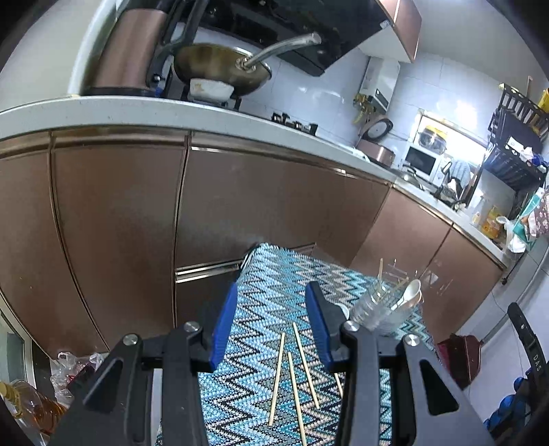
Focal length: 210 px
- closer to viewer the point at 289,157 vs the point at 203,377: The point at 203,377
- camera-to-zigzag mat located at 275,274 distance: 53 cm
- line length the zigzag mat located at 275,274 to the point at 284,153: 30 cm
- deeper object, the point at 284,153 vs the point at 291,338: The point at 284,153
- the point at 383,226 or the point at 380,283 in front: The point at 380,283
- the point at 291,338 to the point at 416,252 dist: 104 cm
